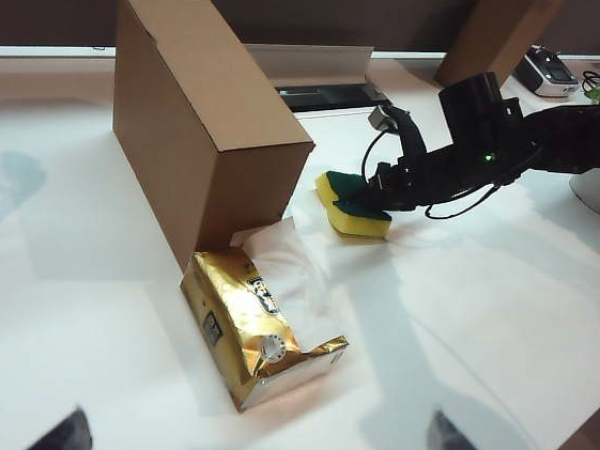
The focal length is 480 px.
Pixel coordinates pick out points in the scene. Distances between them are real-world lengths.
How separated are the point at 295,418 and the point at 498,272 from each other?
387 millimetres

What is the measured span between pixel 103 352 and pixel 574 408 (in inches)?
20.09

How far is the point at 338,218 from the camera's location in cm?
59.9

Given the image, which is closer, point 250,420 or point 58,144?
point 250,420

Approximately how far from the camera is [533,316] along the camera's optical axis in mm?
636

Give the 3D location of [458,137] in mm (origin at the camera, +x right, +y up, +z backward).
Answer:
(173, 96, -532)

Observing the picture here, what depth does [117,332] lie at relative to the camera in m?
0.43

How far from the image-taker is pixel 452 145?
550 millimetres

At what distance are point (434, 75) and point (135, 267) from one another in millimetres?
829

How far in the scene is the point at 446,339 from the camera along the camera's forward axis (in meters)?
0.55

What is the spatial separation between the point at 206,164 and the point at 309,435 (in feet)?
0.82

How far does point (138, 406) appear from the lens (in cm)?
39.1

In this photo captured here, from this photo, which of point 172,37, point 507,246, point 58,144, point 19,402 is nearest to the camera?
point 19,402

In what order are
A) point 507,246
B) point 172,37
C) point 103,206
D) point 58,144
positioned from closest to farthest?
point 172,37, point 103,206, point 58,144, point 507,246

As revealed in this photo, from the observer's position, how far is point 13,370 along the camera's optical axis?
14.90 inches

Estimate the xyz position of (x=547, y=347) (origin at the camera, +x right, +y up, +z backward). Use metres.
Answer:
(0.309, -0.154, -0.604)

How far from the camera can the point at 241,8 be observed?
73.4 centimetres

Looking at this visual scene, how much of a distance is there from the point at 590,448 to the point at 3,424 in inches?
67.29

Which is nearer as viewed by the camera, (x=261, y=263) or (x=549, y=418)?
(x=261, y=263)

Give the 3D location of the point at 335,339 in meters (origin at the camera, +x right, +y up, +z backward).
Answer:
(0.032, -0.103, -0.435)

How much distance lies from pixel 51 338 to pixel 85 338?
2.5cm

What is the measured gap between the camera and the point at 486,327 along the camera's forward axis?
590 mm
